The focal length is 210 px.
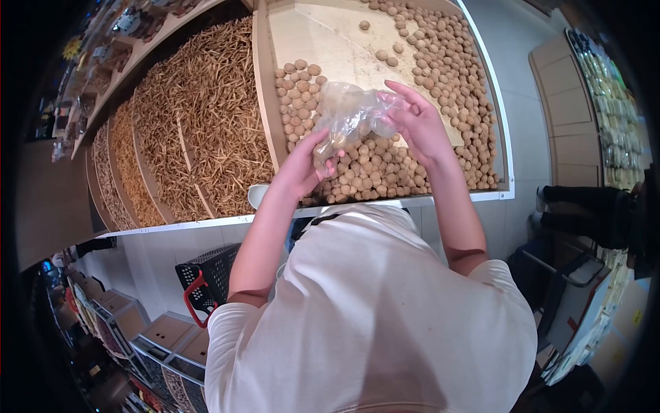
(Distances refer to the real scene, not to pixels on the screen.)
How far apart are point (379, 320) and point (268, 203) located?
0.257 meters

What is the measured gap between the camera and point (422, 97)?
0.288 meters

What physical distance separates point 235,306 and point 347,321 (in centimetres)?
19.8

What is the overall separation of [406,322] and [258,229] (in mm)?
280

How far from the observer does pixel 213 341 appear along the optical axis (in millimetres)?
241

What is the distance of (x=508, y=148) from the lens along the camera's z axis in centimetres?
49.0

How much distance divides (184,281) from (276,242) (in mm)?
1327

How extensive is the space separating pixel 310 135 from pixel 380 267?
0.222 metres

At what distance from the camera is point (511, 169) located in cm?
50.4

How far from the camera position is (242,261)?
358 mm

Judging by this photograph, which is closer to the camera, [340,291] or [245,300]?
[340,291]

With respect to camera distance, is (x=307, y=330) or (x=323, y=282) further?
(x=323, y=282)

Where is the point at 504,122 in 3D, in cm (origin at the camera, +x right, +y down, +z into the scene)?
(54.3, -30.4, 47.2)

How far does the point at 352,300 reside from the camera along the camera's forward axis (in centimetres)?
25.0

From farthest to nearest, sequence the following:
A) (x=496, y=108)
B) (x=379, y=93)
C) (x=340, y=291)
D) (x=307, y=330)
(x=496, y=108), (x=379, y=93), (x=340, y=291), (x=307, y=330)

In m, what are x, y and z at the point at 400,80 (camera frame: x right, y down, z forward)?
(0.176, -0.380, 0.485)

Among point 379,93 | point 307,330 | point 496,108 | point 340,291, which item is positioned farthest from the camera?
point 496,108

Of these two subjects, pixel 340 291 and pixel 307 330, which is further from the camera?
pixel 340 291

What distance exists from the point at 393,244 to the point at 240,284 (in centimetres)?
28.4

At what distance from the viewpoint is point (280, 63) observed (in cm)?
47.7

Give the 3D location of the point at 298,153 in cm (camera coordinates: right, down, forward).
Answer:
(-6.3, -9.9, 32.2)

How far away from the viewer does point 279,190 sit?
347 millimetres

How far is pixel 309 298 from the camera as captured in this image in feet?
0.877
